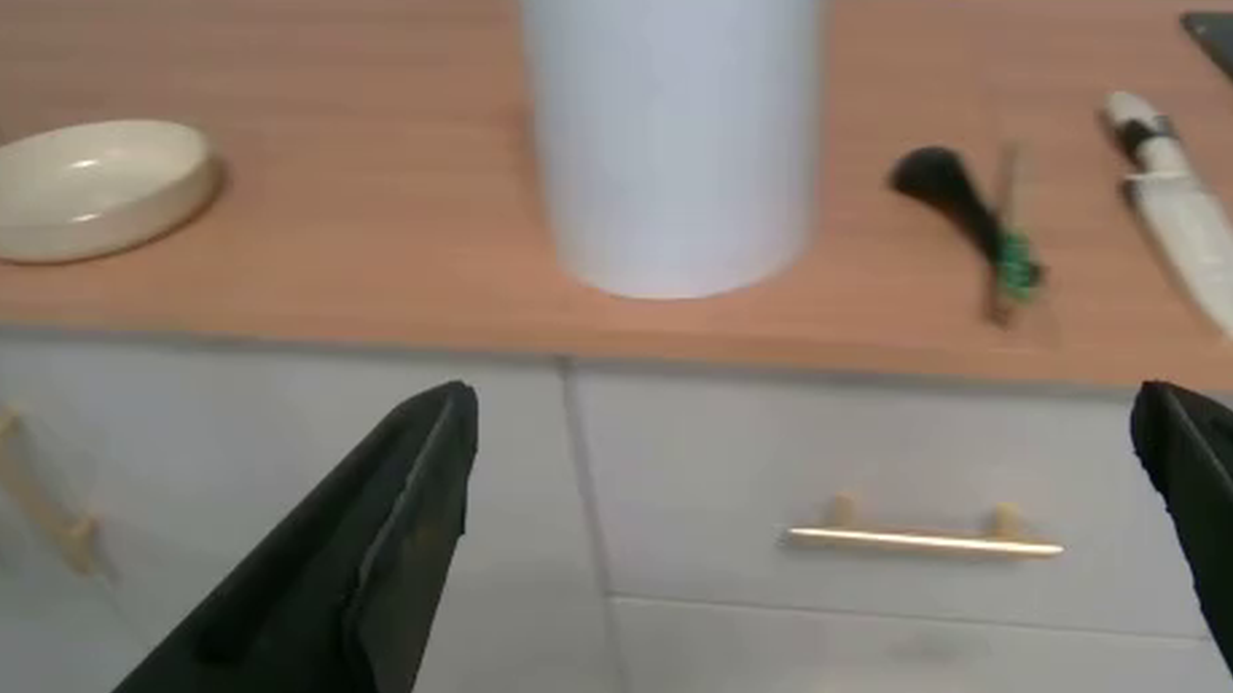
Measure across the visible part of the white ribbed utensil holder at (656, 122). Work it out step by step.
Real size ≈ 12.7 cm
Endpoints: (533, 122), (817, 122)
Size in pixels = 817 − 533 = 284 px
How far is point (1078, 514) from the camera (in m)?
0.465
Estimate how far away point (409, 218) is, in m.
0.466
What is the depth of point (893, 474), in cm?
45.8
